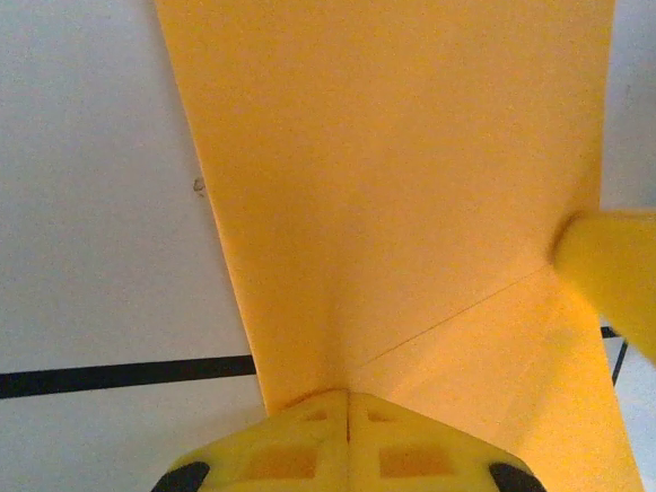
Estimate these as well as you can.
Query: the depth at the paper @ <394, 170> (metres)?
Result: 0.084 metres
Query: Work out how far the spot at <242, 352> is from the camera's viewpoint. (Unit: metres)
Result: 0.079 metres
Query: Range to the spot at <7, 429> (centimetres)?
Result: 6.4 centimetres
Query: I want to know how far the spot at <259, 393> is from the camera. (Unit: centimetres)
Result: 8.3 centimetres
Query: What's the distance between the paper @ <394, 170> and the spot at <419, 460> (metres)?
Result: 0.051 metres
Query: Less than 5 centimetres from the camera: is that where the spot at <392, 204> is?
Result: nope
